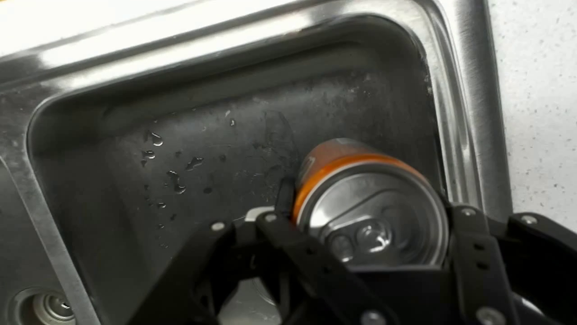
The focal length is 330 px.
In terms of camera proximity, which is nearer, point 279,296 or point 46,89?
point 279,296

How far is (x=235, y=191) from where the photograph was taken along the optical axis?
1.396 ft

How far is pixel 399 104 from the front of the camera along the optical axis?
0.353 metres

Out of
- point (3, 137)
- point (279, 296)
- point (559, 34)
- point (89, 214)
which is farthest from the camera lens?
point (89, 214)

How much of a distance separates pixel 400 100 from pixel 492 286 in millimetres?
284

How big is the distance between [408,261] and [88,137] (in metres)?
0.365

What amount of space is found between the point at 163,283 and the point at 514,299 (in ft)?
0.288

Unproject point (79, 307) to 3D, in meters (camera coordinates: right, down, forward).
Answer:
(-0.215, 0.146, 0.337)

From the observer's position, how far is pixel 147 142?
0.408m

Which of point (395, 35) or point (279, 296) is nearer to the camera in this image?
point (279, 296)

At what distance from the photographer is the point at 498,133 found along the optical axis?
274 millimetres

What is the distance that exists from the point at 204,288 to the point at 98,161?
35.3 cm

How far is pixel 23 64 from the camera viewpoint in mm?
269

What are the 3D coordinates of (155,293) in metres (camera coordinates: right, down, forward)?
(-0.036, 0.034, 0.088)

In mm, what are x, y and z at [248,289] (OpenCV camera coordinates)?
(-60, 179, 470)

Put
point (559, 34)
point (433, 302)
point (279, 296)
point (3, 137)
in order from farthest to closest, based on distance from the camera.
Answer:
1. point (3, 137)
2. point (559, 34)
3. point (279, 296)
4. point (433, 302)

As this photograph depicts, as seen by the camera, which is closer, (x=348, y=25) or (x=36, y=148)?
(x=348, y=25)

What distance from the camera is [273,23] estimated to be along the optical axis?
0.840ft

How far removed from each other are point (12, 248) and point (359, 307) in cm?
55.3

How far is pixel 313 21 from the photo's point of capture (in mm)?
257

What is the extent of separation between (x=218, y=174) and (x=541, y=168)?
33.6 centimetres

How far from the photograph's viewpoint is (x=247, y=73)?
368 millimetres

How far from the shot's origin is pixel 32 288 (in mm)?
477
